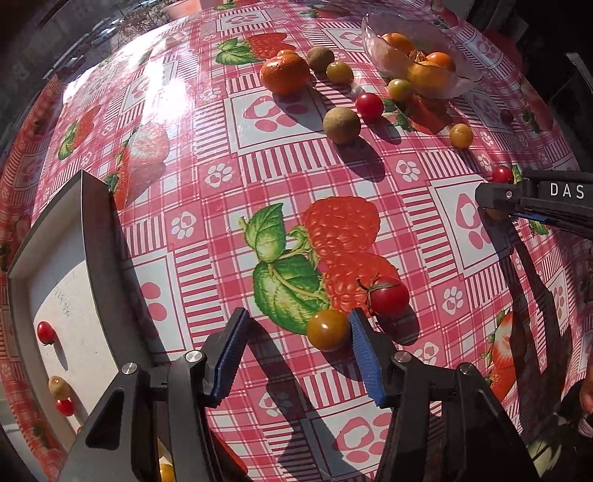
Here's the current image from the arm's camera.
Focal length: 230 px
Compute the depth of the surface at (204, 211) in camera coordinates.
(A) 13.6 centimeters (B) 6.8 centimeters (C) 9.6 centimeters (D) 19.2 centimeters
A
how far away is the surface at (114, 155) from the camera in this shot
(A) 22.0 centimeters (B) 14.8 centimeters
B
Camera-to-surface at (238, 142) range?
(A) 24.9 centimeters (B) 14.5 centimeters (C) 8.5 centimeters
B
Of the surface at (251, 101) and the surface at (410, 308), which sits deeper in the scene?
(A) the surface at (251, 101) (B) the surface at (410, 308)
A
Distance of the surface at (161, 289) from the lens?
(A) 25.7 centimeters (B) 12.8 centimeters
B
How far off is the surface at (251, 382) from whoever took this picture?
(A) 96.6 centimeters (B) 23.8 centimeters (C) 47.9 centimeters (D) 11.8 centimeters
D
